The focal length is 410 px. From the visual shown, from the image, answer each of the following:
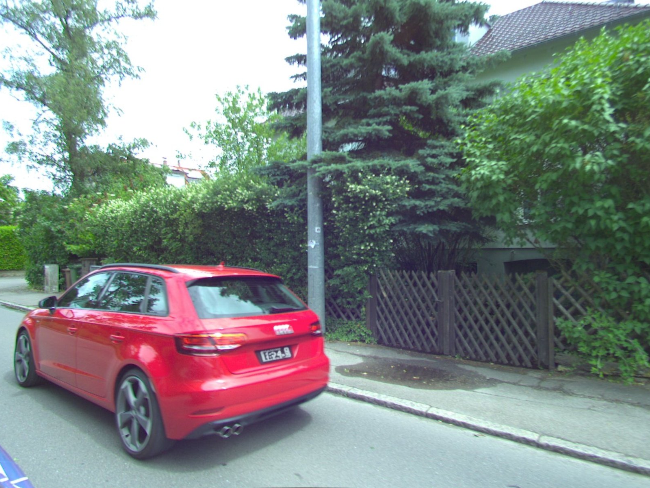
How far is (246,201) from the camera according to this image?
798 centimetres

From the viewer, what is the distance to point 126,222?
11.7 metres

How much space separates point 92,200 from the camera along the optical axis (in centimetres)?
1559

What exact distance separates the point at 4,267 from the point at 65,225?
16834mm

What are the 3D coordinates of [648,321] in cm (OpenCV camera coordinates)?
(355, 82, 461)

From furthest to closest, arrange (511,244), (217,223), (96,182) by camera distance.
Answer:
(96,182) → (511,244) → (217,223)

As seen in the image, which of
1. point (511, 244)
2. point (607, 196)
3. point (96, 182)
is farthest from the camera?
point (96, 182)

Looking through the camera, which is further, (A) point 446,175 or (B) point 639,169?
(A) point 446,175

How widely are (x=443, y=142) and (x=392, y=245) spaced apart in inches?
74.8

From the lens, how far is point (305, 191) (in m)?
7.34

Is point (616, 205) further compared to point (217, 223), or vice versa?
point (217, 223)

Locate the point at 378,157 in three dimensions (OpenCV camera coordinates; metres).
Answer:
(0.85, -1.35, 6.53)

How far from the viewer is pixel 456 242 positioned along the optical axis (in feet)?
38.8

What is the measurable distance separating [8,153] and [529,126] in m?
20.3

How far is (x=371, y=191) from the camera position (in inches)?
259

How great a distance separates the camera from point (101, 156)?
16.7m

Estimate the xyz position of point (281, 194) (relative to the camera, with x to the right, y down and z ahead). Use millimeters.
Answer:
(-850, -943, 7873)

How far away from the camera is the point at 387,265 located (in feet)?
22.8

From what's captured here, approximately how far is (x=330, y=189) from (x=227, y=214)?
2790 mm

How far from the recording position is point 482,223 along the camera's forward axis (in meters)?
7.09

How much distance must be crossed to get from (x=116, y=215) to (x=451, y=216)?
1026 centimetres

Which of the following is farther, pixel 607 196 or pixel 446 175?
pixel 446 175

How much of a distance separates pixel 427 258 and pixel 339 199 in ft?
15.0
